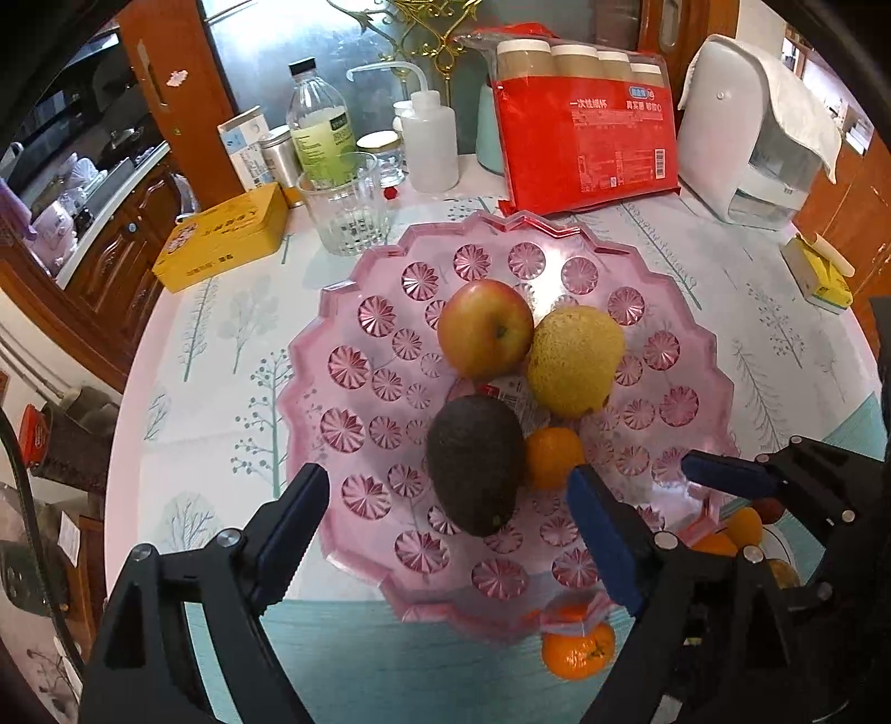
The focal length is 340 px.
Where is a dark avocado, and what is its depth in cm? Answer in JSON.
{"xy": [474, 438], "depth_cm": 17.4}
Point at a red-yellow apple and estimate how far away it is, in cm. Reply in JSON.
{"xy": [484, 330], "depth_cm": 20.5}
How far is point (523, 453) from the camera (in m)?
0.182
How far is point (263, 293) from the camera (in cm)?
32.0
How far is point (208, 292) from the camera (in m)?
0.334
